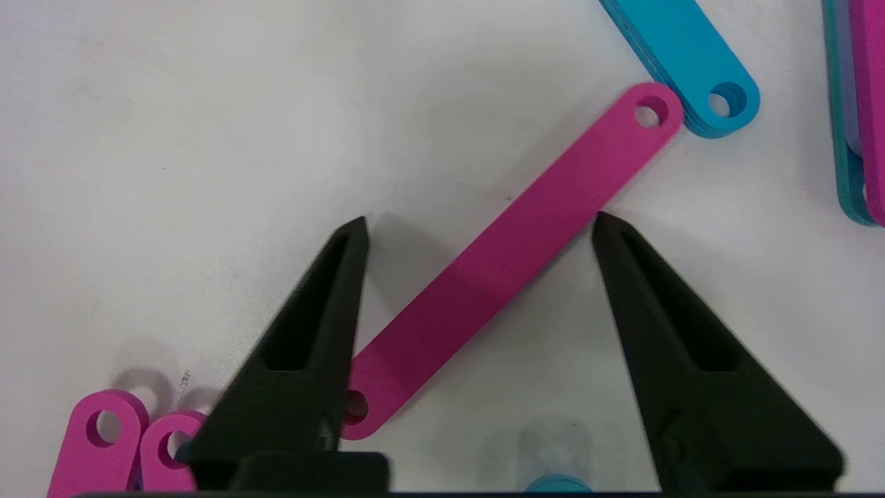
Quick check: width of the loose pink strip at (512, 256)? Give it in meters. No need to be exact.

Approx. 0.02 m.

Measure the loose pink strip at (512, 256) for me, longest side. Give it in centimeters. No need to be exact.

Approx. 11 cm.

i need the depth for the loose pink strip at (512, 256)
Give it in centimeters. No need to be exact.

Approx. 12 cm.

